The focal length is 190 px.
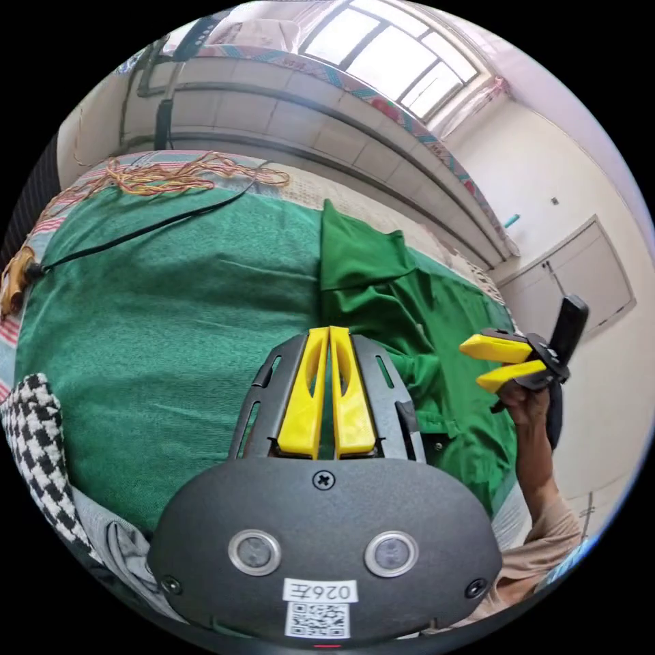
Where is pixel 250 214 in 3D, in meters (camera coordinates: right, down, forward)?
(-0.177, -0.266, 0.356)

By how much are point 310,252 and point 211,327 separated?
244 mm

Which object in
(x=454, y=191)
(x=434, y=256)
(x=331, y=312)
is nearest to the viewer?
(x=331, y=312)

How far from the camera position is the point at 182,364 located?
0.23 meters

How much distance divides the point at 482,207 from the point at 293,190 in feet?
8.05

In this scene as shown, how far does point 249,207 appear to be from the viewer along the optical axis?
1.193ft

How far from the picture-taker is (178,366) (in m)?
0.22

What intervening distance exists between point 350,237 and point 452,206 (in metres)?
2.11

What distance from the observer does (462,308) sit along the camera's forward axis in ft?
2.23

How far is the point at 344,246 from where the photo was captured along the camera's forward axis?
409 mm

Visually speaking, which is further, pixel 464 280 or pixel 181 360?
pixel 464 280

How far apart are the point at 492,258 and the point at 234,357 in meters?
4.22

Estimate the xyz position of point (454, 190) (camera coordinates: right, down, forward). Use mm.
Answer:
(1267, -1474, 1377)

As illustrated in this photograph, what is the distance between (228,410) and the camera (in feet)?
0.78

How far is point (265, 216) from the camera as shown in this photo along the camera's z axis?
0.37 metres

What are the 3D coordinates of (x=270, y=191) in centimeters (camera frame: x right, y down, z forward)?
(-17.6, -41.9, 45.5)

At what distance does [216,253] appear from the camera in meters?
0.29

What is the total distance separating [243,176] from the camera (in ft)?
1.40

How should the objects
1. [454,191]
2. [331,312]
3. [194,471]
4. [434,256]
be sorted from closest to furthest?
[194,471], [331,312], [434,256], [454,191]

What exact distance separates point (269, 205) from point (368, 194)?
1.50 metres

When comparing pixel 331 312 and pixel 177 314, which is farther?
pixel 331 312

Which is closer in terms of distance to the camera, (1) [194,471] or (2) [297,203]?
(1) [194,471]

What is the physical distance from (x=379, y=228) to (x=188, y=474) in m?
0.86
